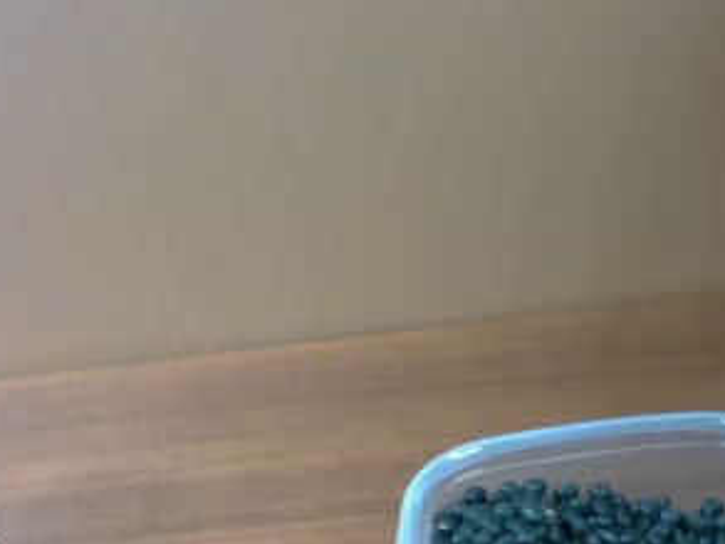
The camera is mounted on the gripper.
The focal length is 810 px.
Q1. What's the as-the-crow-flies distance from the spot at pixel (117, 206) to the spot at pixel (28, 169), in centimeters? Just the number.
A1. 6.5

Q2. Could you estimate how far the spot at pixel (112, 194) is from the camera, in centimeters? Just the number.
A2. 63.7

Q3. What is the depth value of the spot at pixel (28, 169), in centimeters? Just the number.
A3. 63.6

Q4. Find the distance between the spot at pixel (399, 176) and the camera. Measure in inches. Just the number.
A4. 24.1

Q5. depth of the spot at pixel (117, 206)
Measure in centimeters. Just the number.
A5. 63.9

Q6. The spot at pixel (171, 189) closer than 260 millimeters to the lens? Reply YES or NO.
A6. NO

